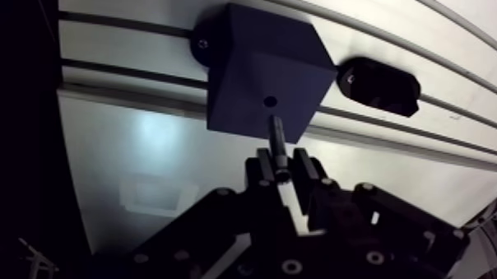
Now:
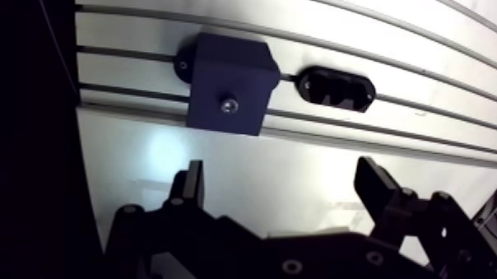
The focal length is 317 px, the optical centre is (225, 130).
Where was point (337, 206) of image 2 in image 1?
hidden
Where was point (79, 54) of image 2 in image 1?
[61, 23]
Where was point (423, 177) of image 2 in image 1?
[440, 180]
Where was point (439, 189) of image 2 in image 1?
[453, 191]
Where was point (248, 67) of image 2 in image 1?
[301, 60]
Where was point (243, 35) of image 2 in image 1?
[284, 12]
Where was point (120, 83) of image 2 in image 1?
[116, 61]
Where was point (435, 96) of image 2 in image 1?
[472, 100]
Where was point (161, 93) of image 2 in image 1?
[168, 75]
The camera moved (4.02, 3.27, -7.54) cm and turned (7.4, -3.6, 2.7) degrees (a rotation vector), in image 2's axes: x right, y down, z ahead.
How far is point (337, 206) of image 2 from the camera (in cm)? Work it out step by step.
In image 1: hidden, so can't triangulate
Depth: about 48.5 cm
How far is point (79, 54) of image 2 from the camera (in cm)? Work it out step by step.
In image 1: (61, 23)
Lens distortion: too large to triangulate
Depth: about 33.5 cm
